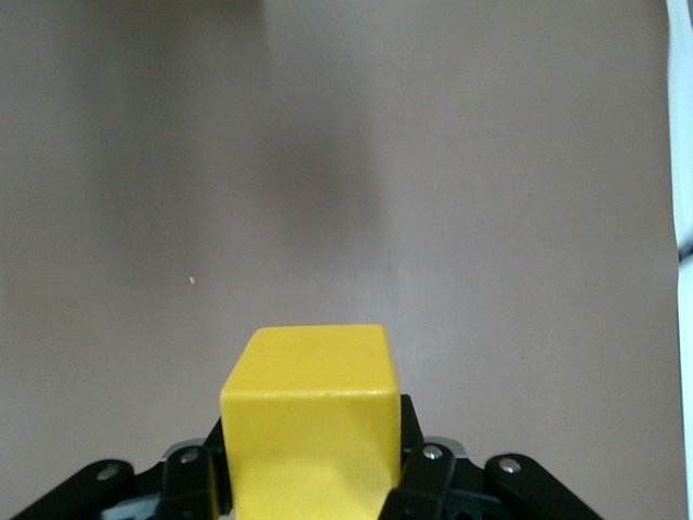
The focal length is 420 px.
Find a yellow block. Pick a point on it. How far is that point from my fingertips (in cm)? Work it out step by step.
Where the fingertips would meet: pixel (321, 414), depth ≈ 16.4 cm
Yellow block: pixel (311, 394), depth ≈ 11.4 cm
Ahead = object depth − fingertip depth = 11.4 − 16.4 = -5.0 cm
Right of the fingertips ≈ 0.0 cm
Down from the fingertips ≈ -2.3 cm
Distance = √(ahead² + right² + down²) = √((-5.0)² + 0.0² + (-2.3)²) = 5.5 cm
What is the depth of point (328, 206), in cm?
41.2
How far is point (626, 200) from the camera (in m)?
0.403
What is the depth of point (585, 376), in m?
0.419
